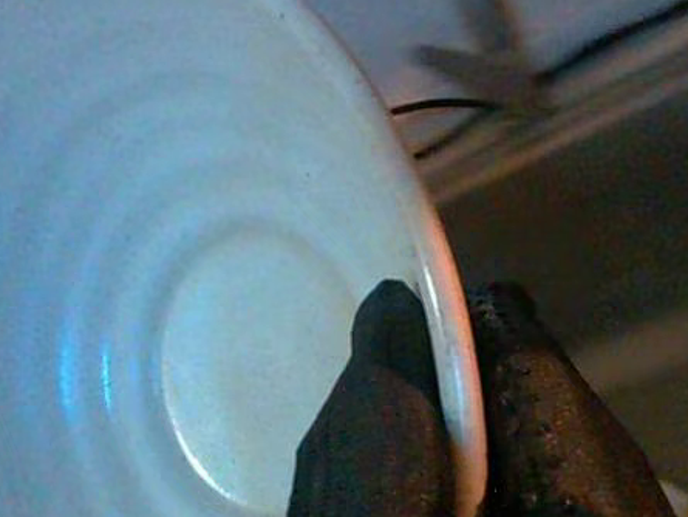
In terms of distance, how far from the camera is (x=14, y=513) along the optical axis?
6.15 inches

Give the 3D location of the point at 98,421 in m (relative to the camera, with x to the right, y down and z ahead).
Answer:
(-0.061, 0.041, 0.158)

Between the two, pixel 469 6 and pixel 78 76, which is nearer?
pixel 78 76

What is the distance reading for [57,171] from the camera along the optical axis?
149 mm

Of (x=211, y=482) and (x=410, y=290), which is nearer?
(x=410, y=290)

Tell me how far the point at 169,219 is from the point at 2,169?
0.040 m

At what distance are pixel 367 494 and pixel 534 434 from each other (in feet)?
0.059

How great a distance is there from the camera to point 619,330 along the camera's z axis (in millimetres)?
412

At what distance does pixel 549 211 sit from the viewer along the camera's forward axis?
1.270 ft

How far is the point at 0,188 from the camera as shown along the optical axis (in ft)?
0.493

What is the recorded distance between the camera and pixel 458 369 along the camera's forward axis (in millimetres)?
66

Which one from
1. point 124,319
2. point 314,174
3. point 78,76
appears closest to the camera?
point 314,174

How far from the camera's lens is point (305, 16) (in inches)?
3.04

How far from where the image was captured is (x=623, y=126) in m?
0.361

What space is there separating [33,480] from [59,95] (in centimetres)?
9.3

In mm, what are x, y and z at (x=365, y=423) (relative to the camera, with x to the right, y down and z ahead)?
(2, 17, 63)

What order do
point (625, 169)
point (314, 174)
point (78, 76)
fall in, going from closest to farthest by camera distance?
point (314, 174)
point (78, 76)
point (625, 169)

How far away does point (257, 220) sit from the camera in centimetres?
13.1

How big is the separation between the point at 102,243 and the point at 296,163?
0.063 meters

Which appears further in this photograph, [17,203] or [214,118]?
[17,203]

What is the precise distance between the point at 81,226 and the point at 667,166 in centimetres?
34.0

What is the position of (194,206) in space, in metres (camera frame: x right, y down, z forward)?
(-0.033, -0.011, 0.140)

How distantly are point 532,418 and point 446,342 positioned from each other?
1.2 centimetres
